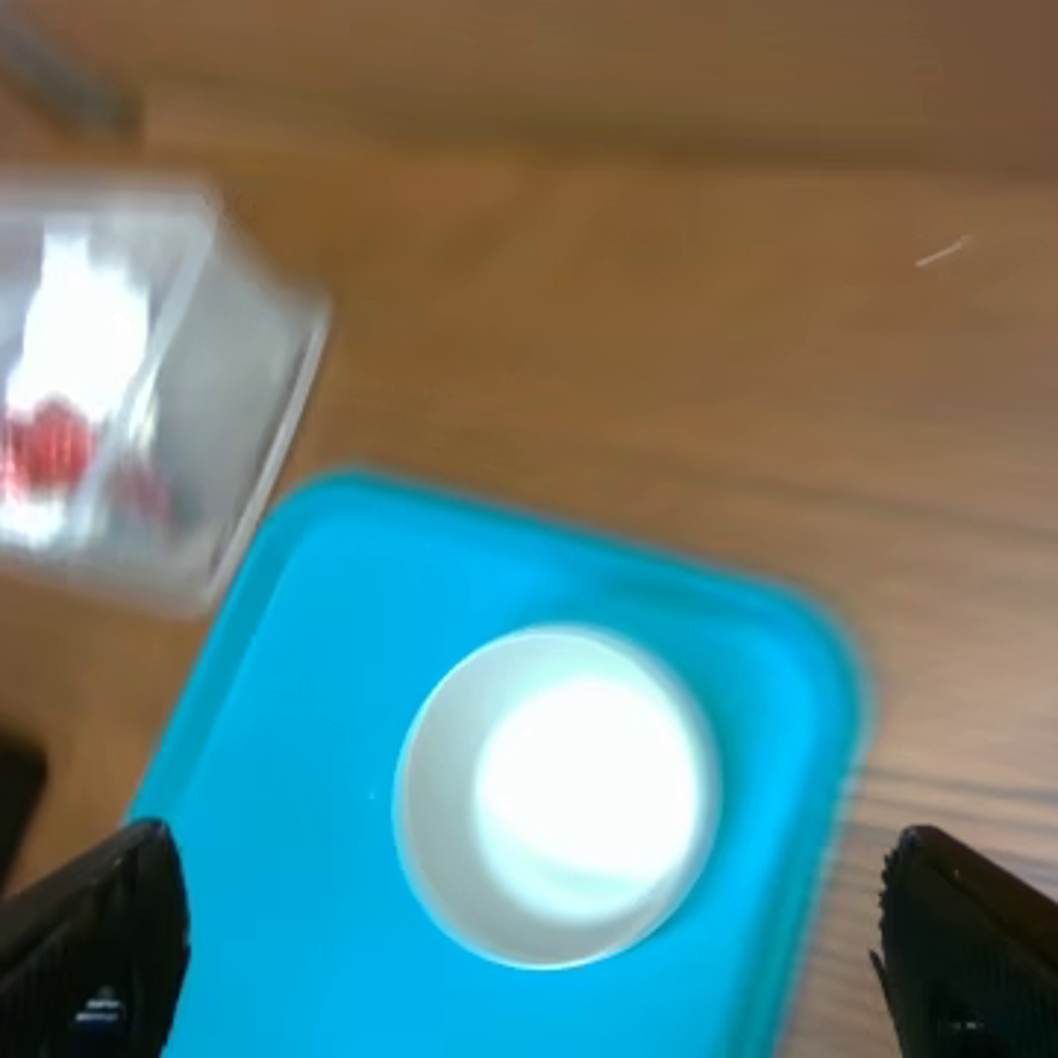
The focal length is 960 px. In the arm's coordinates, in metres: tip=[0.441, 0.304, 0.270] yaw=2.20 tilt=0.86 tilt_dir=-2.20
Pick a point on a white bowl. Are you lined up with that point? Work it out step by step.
White bowl: at (553, 777)
Spot straight below the gripper: (799, 893)
Error right in the image ≈ -0.092 m
Error up in the image ≈ 0.043 m
Image right, in the arm's axes = (cos(yaw), sin(yaw)) = (cos(2.20), sin(2.20)) = (-0.589, 0.808)
Image up, in the arm's axes = (-sin(yaw), cos(yaw)) = (-0.808, -0.589)
Move = error right × image right + error up × image up = -0.092 × (-0.589, 0.808) + 0.043 × (-0.808, -0.589) = (0.019, -0.100) m
Target = tip + move = (0.441, 0.304) + (0.019, -0.100) = (0.460, 0.204) m
Distance to move = √(0.019² + (-0.100)²) = 0.102 m
Lined up (within 0.02 m)? 0.102 ≥ 0.02, so no
